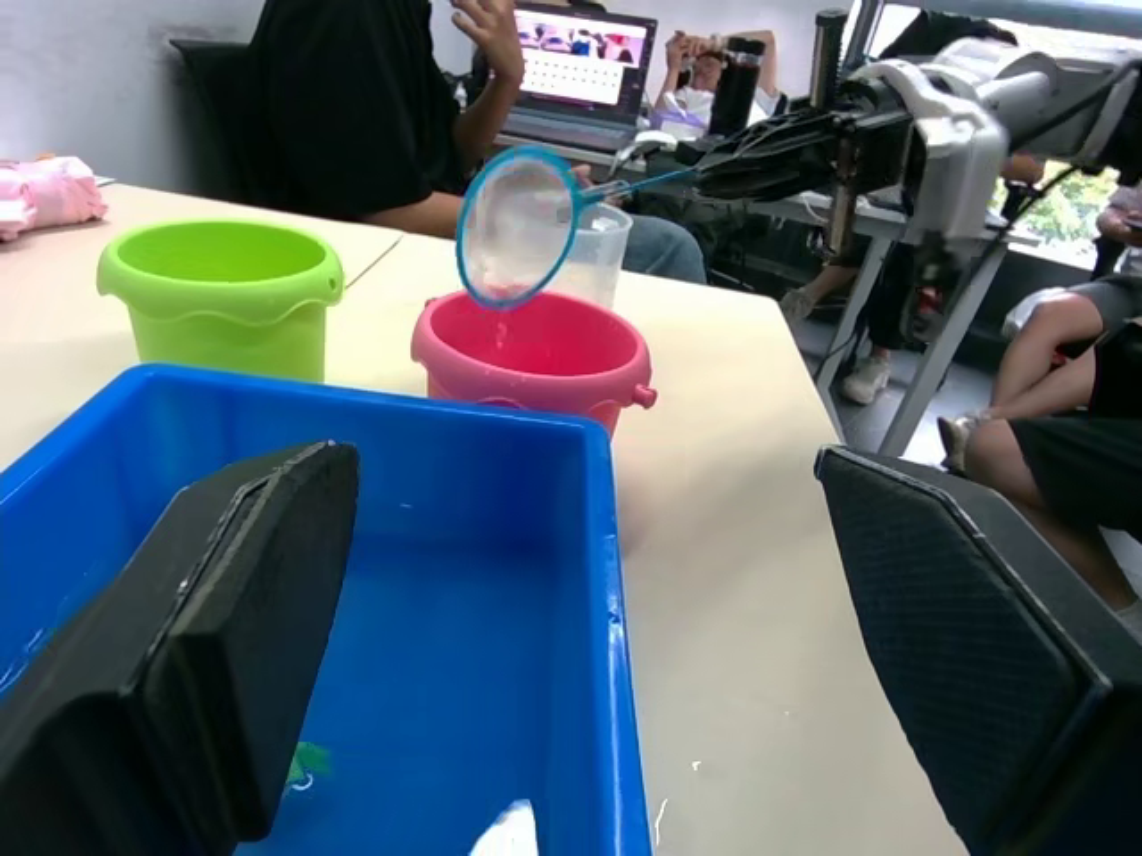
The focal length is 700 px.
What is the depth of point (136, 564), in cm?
6.2
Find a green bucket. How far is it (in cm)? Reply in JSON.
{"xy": [220, 295], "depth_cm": 32.5}
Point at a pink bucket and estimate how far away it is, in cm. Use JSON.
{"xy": [561, 355], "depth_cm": 37.7}
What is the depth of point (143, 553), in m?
0.06
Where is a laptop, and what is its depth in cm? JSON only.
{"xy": [584, 54], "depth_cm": 138.0}
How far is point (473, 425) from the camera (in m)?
0.28
